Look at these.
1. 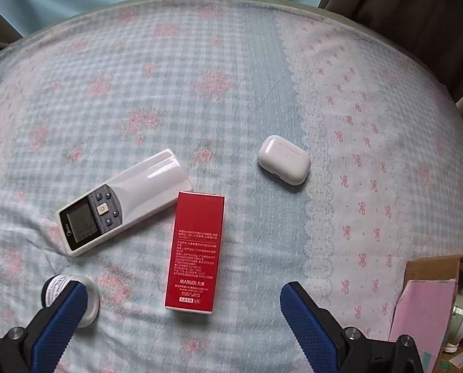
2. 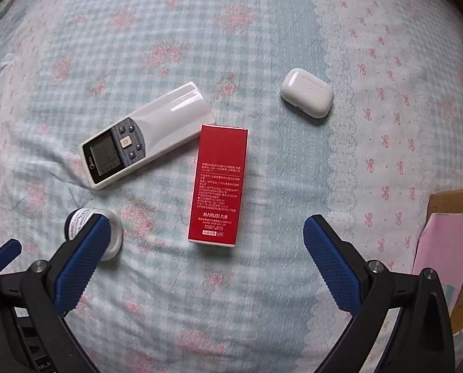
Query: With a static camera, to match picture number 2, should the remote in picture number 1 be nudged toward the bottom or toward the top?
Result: Toward the top.
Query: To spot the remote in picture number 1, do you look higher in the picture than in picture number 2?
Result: No.
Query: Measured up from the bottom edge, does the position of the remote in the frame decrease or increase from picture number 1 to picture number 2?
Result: Increase.
